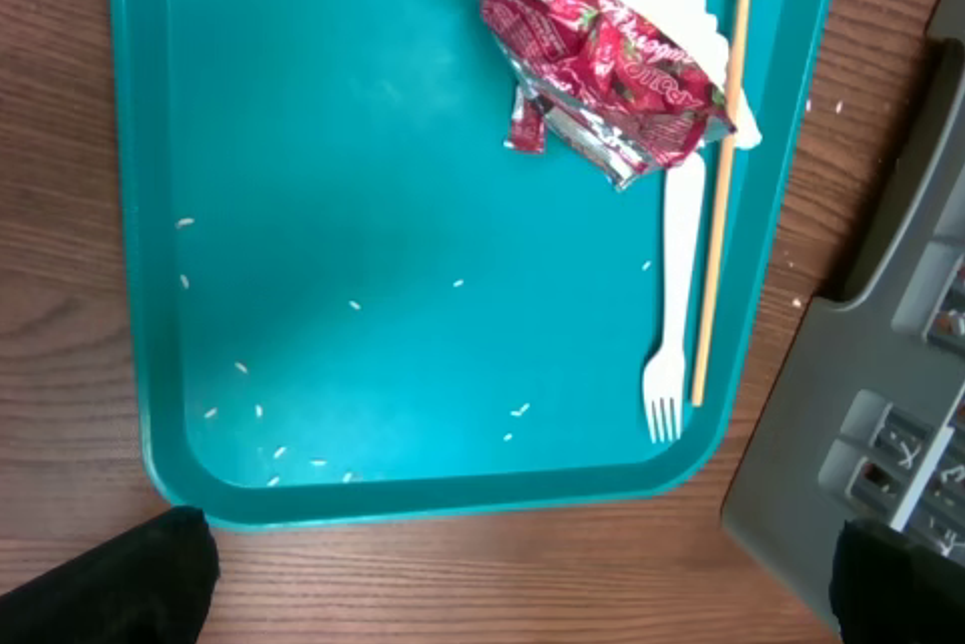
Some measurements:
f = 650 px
Q1. To push the fork at <677, 237> away from the gripper, which side of it should your hand go on, left or right, as seen from the camera?
A1. left

Q2. The fork at <677, 237> lands on which side, left or right, if the image is flipped side-to-side?
A2. left

Q3. To hold on to the part of the teal tray at <315, 83> with a single half-width crop, which side should I cut away, right or left?
A3. right

